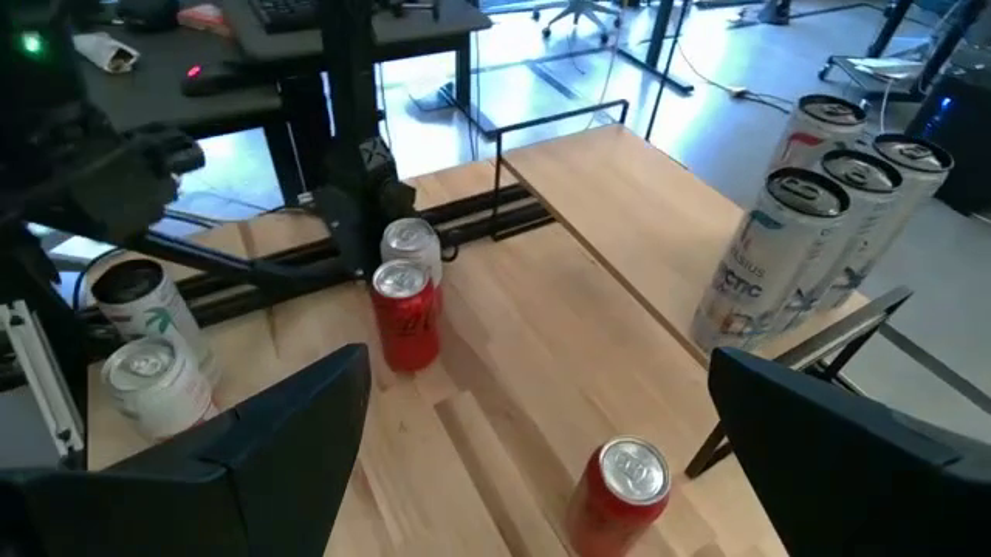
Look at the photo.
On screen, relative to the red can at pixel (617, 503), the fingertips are higher.
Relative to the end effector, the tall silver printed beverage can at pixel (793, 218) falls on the right.
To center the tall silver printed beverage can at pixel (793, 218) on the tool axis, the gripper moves 17.3 centimeters to the right and 2.1 centimeters down.
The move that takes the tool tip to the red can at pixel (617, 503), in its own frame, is 7.0 centimeters to the right, 22.5 centimeters down and 18.5 centimeters forward.
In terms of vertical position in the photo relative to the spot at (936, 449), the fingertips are further up.
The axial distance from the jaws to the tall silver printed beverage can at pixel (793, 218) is 21.5 centimeters.
